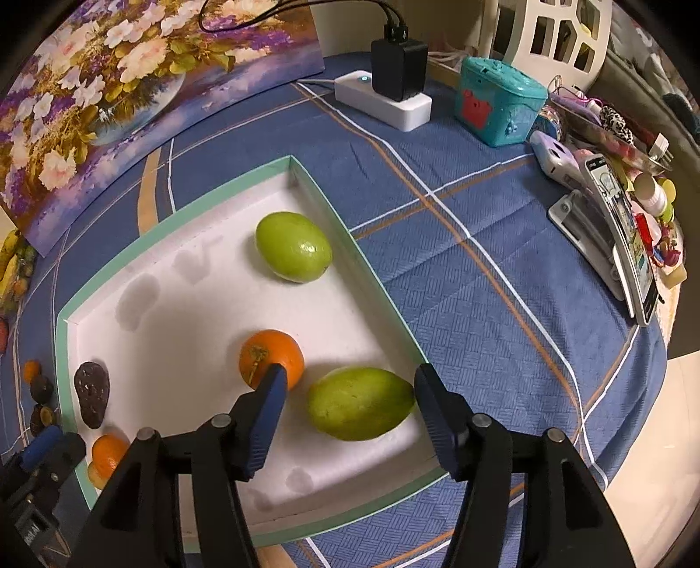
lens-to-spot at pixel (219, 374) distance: 15.5 centimetres.
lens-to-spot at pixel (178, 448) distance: 6.4 centimetres.
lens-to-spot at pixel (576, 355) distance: 13.9 centimetres.
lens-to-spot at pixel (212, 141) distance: 24.8 centimetres.
